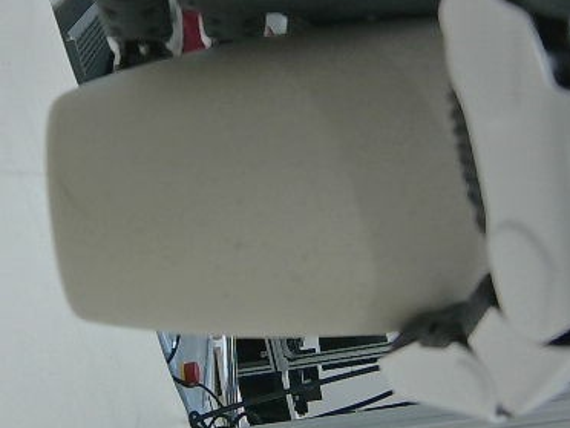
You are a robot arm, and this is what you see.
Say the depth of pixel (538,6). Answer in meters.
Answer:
0.073 meters
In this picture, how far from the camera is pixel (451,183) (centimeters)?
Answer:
11.1 centimeters
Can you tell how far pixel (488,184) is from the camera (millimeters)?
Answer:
87 millimeters
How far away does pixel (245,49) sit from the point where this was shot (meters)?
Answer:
0.125 meters
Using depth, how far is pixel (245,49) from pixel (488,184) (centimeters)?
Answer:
5.5 centimeters
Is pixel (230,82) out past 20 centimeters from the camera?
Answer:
nope
